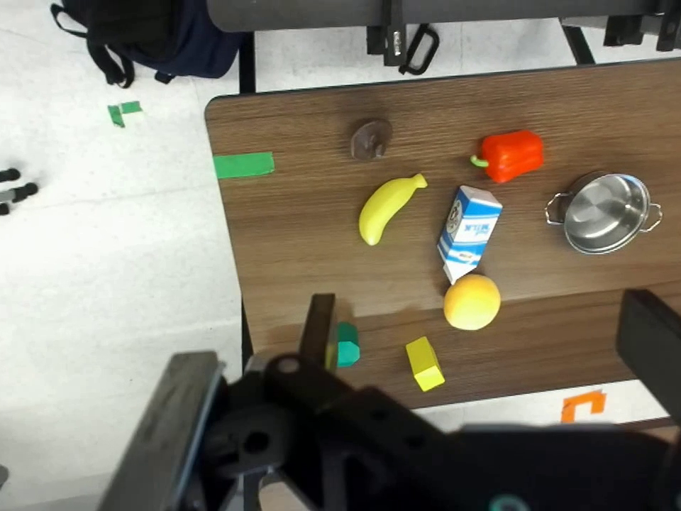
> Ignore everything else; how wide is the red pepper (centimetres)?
That'd be about 5.0 cm.
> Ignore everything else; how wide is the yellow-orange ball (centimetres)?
That'd be about 7.1 cm.
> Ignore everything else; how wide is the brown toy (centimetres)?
That'd be about 4.1 cm.
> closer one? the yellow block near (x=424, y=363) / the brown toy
Pretty sure it's the brown toy.
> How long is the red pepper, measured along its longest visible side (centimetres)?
I make the red pepper about 7.4 cm.
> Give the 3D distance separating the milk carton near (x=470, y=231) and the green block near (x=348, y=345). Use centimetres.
That's roughly 20.8 cm.
